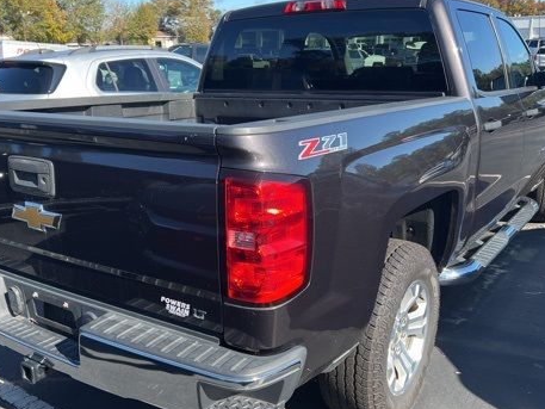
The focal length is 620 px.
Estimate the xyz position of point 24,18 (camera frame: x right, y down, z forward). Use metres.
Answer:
(-28.36, -21.29, 70.30)

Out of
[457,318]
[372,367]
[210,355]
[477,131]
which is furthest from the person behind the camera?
[457,318]

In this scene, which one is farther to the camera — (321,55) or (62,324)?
(321,55)

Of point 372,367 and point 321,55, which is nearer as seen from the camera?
point 372,367

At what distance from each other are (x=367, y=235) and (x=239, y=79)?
236 centimetres

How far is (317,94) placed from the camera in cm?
411

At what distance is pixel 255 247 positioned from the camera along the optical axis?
6.92 ft

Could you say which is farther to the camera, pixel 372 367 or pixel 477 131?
pixel 477 131

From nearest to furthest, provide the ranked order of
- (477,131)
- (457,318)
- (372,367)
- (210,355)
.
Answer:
(210,355), (372,367), (477,131), (457,318)

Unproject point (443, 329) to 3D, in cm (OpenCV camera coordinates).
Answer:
(112, 83, 417)

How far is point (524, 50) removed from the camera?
17.3 feet

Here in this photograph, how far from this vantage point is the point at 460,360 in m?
3.77

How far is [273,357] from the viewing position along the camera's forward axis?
2.21 meters

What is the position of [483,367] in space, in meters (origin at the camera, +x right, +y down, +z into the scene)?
(1.22, 0.95, 3.68)

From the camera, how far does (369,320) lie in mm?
2674

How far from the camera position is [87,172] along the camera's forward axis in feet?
7.93

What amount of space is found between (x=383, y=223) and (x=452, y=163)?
35.5 inches

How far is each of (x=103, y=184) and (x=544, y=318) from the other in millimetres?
3267

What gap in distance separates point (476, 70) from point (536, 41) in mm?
51571

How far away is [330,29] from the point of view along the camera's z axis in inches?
161

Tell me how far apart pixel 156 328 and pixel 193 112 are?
8.38ft

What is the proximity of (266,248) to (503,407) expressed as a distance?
1903 mm

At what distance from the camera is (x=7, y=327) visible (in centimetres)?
280
